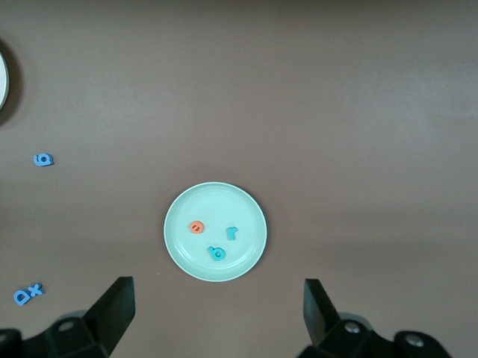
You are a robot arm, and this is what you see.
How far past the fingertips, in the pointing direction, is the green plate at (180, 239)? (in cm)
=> 40.3 cm
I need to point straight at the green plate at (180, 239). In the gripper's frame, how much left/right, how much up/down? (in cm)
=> 10.6 cm left, then 10.5 cm down
